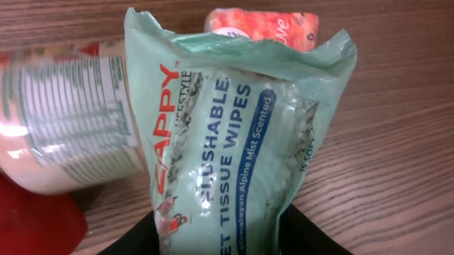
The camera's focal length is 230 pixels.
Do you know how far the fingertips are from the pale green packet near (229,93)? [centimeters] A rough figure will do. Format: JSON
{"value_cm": 5}
